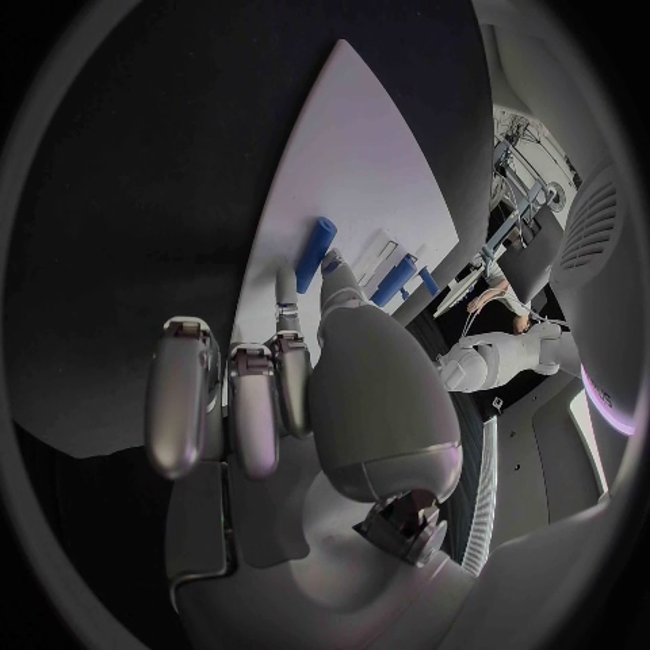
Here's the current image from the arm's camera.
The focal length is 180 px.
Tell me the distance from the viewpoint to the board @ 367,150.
9.0 centimetres or so.
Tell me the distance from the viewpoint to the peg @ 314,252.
11.8 centimetres or so.
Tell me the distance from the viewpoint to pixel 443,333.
219.6 centimetres or so.
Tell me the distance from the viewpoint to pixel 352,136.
7.9 centimetres or so.
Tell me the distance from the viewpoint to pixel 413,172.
11.8 centimetres or so.
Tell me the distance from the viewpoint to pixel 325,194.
10.1 centimetres or so.
